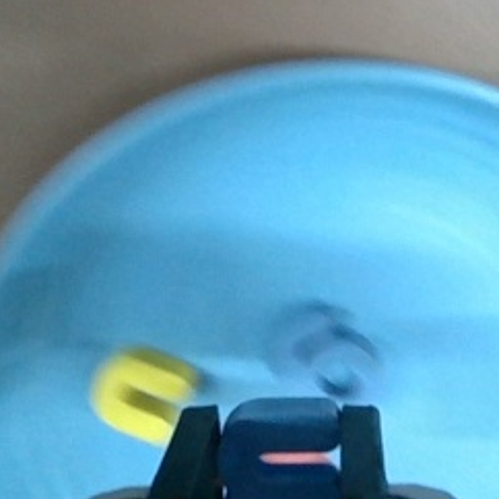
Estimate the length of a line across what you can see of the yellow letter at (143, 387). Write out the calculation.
True size ~ 2.5 cm
Edges: (124, 434), (159, 350)
Size in the image = sqrt((159 - 124)**2 + (434 - 350)**2) = 91 px
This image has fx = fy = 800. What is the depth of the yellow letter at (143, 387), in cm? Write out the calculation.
Depth = focal length * true size / size in the image = 800 * 2.5 / 91 = 22.0 cm
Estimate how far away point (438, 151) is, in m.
0.202
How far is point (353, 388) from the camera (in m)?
0.217
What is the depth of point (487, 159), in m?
0.202
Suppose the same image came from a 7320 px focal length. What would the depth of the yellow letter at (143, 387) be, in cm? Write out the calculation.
Depth = focal length * true size / size in the image = 7320 * 2.5 / 91 = 201.1 cm
